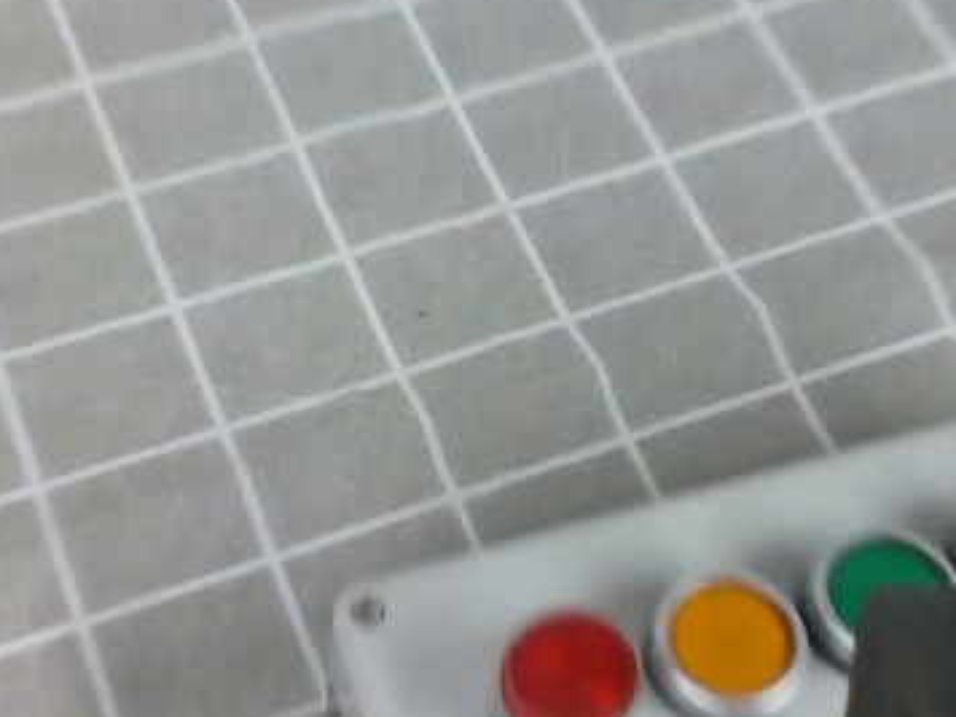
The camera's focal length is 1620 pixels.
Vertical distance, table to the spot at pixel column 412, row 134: 0mm
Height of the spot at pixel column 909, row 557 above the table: 77mm
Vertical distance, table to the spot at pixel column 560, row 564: 66mm
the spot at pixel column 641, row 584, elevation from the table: 67mm
